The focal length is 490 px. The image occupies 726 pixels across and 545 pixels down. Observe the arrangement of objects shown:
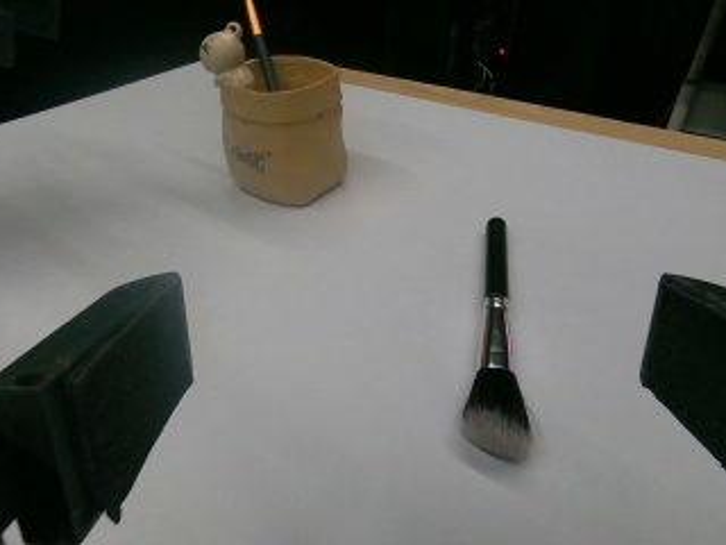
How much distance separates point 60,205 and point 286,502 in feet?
0.931

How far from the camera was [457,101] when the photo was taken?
52.6cm

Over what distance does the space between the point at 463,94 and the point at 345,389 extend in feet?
1.429

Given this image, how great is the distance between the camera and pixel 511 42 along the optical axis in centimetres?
189.0

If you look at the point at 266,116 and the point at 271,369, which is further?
the point at 266,116

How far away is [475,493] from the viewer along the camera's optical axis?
0.552ft

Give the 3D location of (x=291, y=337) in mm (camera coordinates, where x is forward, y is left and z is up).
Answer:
(233, 33, -30)

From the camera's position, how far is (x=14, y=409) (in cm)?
5.7

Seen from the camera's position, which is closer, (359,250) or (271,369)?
(271,369)

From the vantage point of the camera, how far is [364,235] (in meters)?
0.297

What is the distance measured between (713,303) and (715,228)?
10.10 inches

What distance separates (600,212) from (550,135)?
0.121 meters

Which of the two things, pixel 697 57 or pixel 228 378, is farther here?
pixel 697 57

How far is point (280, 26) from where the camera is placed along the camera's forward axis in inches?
57.38

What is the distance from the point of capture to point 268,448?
0.186 m

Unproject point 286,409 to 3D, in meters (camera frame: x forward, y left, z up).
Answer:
(0.200, 0.031, -0.056)

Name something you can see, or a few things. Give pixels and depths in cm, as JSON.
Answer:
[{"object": "black-handled brush", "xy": [495, 341], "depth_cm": 20.9}]

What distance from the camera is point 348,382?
21.0 cm
